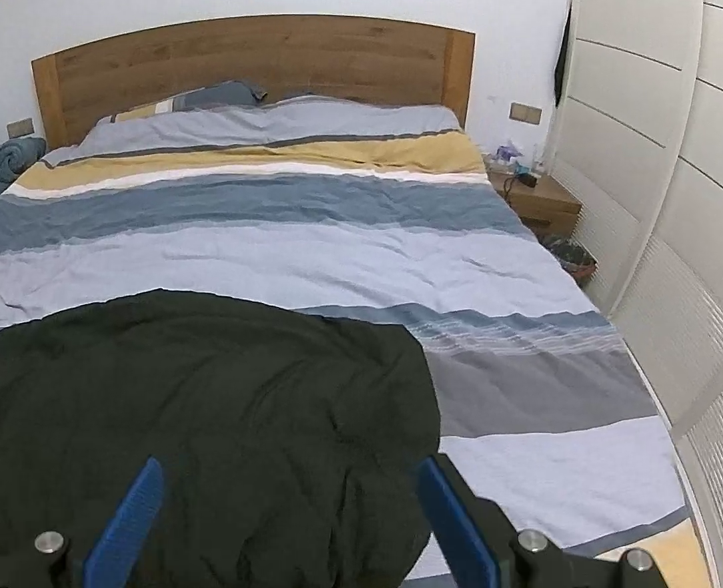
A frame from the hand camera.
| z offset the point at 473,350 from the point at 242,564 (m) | 0.36 |
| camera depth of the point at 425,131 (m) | 1.33 |
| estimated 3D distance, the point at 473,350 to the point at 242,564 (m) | 0.47 |
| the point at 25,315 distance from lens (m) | 0.59 |
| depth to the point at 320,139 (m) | 1.27 |
